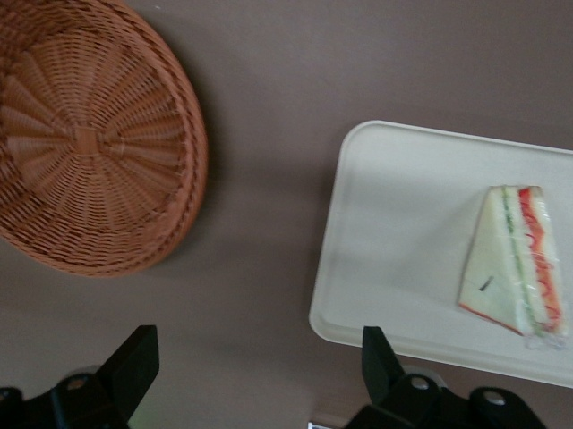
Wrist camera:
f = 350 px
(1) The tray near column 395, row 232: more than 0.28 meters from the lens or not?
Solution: Yes
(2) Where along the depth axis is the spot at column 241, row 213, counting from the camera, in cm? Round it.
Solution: 40
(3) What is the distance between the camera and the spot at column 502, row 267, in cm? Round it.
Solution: 36
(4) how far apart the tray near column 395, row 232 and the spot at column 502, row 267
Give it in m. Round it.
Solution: 0.11
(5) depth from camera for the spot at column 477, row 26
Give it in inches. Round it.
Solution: 12
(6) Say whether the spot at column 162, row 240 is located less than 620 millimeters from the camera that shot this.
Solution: Yes
